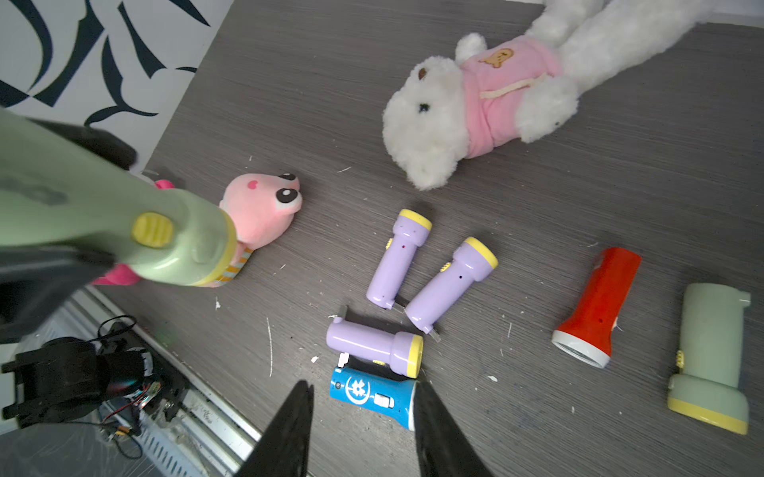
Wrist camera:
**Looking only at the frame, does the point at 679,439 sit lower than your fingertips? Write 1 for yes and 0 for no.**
1

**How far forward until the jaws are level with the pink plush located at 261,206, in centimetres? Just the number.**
27.5

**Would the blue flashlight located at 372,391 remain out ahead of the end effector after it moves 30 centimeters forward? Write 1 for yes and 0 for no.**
0

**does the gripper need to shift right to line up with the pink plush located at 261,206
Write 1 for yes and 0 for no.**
0

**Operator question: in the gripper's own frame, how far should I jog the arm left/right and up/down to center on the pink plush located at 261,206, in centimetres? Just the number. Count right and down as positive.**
(-14.5, +3.3)

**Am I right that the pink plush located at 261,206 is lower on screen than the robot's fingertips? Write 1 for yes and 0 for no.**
0

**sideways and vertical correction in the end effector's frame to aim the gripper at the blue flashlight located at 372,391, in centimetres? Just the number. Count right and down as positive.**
(+0.3, +19.8)

